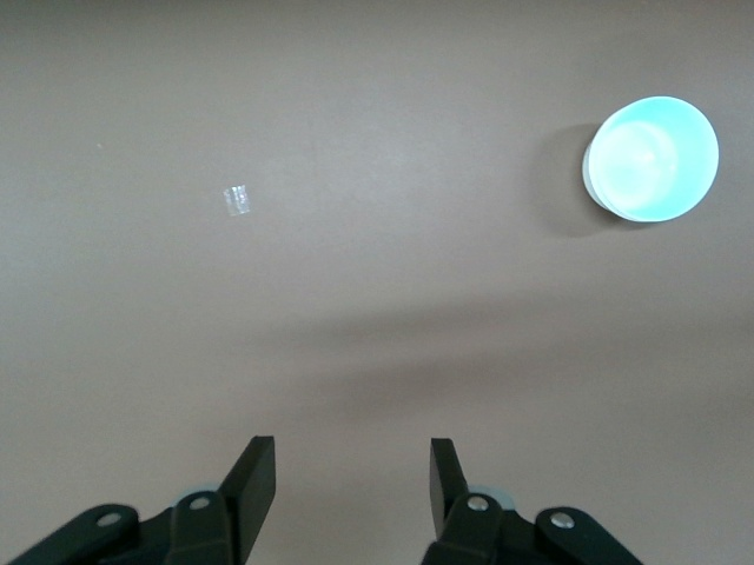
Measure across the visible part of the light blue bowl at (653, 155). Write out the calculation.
Real size ≈ 12.8 cm
Edge pixels: (599, 129), (708, 189)
Size in the image = sqrt((708 - 599)^2 + (189 - 129)^2) = 124 px
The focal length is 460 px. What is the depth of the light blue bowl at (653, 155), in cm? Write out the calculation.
Depth = focal length * real size / size in the image = 460 * 12.8 / 124 = 47.5 cm
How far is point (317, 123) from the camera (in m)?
0.494
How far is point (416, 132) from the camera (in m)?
0.495
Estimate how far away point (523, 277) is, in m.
0.511
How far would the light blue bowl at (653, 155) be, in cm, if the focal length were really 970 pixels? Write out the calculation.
Depth = focal length * real size / size in the image = 970 * 12.8 / 124 = 100.1 cm
